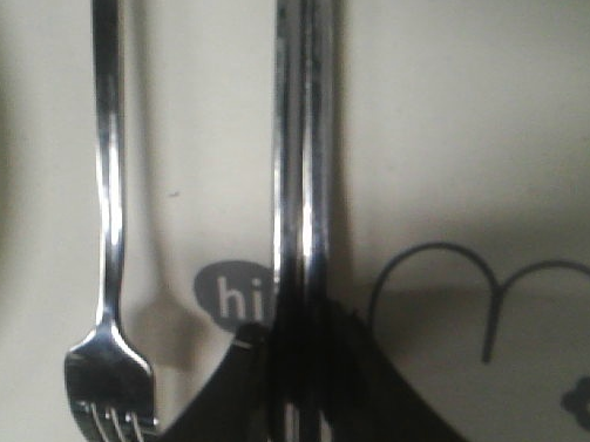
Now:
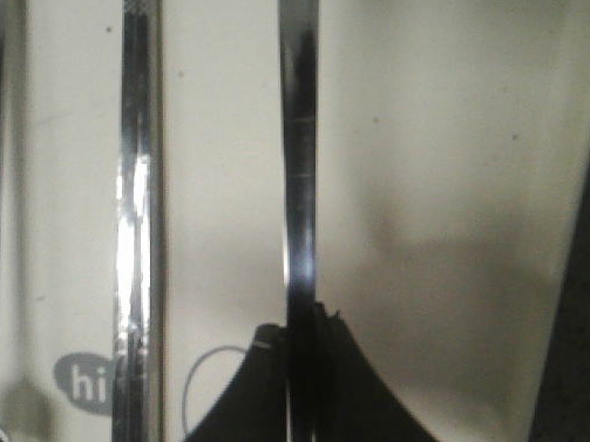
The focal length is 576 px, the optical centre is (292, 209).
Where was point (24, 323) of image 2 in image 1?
[155, 226]
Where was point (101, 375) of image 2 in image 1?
[256, 288]
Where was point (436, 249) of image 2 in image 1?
out of view
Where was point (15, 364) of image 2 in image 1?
[146, 278]
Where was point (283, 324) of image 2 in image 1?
[517, 212]
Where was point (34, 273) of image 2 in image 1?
[166, 163]
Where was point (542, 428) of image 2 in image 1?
out of view
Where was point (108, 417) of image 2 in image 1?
hidden
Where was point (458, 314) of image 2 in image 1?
out of view
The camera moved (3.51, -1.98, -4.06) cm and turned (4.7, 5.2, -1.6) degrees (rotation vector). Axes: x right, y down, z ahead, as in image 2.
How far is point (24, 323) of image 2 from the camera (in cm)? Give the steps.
Match in image 1: (155, 226)
Lens distortion: small
With the camera's turn undone = (155, 226) rotated by (-4.7, -5.2, 1.6) degrees = (96, 270)
Shift in x = 96 - 24 = 72 px
Pixels from centre = 96 - 292 = -196 px
Depth = (focal length * move right - pixels from centre * move ahead) / shift = (576 * 3.51 - (-196) * (-4.06)) / 72 = (2021.76 - 795.76) / 72 = 1226 / 72 = 17.0 cm
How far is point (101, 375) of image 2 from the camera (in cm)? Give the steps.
Match in image 1: (256, 288)
Lens distortion: small
With the camera's turn undone = (256, 288) rotated by (-4.7, -5.2, 1.6) degrees = (199, 336)
Shift in x = 199 - 101 = 98 px
Pixels from centre = 199 - 292 = -93 px
Depth = (focal length * move right - pixels from centre * move ahead) / shift = (576 * 3.51 - (-93) * (-4.06)) / 98 = (2021.76 - 377.58) / 98 = 1644.18 / 98 = 16.8 cm
